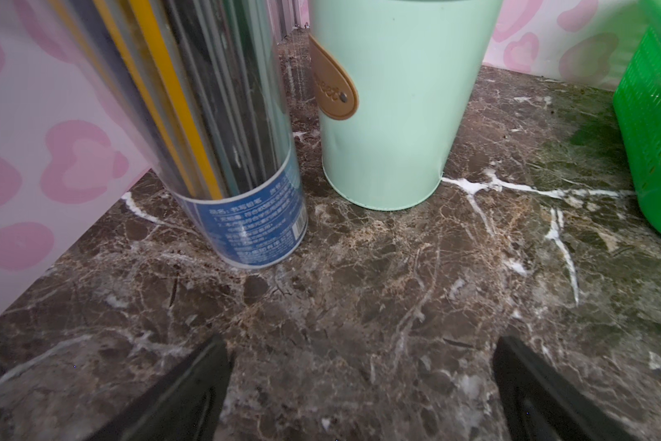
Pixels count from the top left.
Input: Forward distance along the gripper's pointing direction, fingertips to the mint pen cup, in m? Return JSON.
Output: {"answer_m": 0.066}
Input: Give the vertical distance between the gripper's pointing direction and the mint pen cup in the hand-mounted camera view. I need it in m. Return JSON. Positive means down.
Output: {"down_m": -0.100}
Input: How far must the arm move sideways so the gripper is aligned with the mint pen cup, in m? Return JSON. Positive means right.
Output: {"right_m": 0.015}
